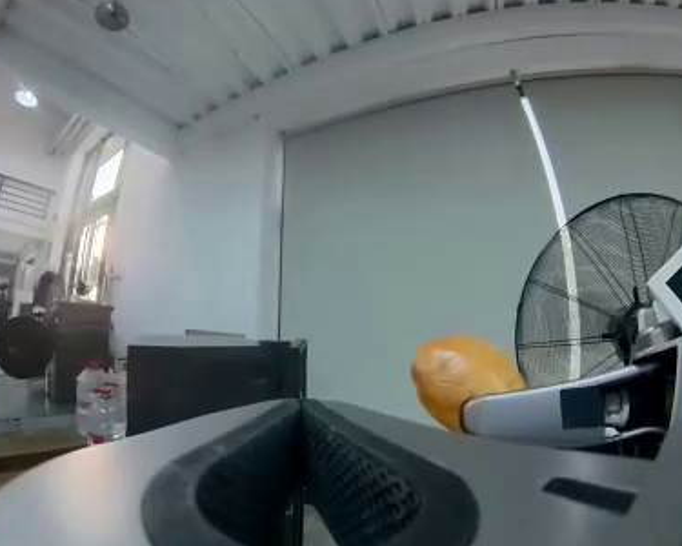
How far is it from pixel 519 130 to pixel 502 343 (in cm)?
135.3

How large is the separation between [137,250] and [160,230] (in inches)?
19.20

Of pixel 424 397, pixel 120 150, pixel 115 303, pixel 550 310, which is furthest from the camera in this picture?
pixel 120 150

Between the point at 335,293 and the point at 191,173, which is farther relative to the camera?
the point at 191,173

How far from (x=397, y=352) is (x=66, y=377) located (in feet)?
9.026

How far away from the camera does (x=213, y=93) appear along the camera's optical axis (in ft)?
6.714

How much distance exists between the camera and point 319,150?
2109mm

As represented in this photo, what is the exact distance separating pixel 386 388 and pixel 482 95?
82.94 inches

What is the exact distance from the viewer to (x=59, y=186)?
4.801 meters

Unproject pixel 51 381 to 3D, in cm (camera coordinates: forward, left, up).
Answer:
(153.6, 246.2, -98.4)

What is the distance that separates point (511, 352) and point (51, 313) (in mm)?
3442

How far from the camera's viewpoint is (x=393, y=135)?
189.8 centimetres

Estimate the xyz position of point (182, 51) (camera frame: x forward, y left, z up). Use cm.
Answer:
(153.2, 114.8, 170.3)

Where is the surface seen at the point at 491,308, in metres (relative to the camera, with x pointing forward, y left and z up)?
(1.534, -0.879, -0.206)

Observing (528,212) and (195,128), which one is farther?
(195,128)

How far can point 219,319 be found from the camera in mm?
1922

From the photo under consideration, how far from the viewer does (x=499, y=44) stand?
145.1 cm

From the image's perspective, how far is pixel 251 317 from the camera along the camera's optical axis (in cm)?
180.2

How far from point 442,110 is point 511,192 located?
0.770m

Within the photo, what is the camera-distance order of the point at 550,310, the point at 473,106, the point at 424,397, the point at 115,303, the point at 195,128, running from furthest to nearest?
the point at 115,303 > the point at 195,128 > the point at 473,106 > the point at 550,310 > the point at 424,397

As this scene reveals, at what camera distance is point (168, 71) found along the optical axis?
5.516 feet

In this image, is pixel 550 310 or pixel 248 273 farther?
pixel 248 273

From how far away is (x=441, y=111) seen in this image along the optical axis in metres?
1.794
